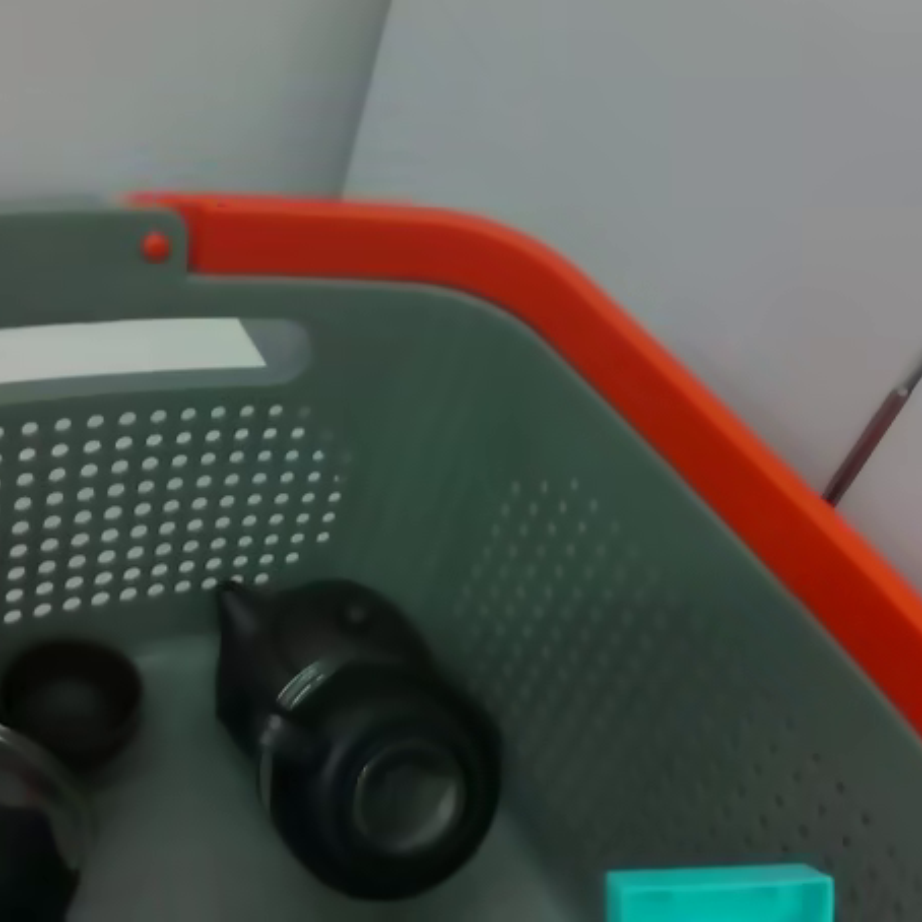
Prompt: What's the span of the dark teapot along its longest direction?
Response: 11.6 centimeters

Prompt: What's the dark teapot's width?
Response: 6.8 centimeters

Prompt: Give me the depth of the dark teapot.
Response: 38.4 centimeters

